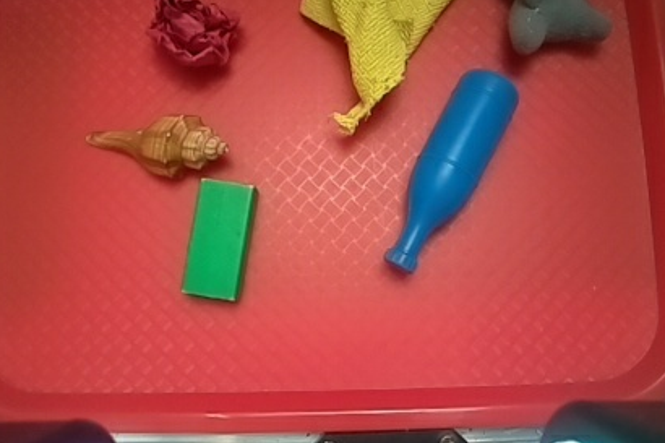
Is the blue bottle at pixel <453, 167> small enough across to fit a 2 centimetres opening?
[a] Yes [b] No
b
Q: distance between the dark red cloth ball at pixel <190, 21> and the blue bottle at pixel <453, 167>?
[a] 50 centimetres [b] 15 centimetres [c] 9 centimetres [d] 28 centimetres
b
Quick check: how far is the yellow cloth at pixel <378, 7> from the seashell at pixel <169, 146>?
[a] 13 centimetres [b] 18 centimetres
a
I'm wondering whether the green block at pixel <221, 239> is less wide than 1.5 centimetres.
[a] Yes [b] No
b
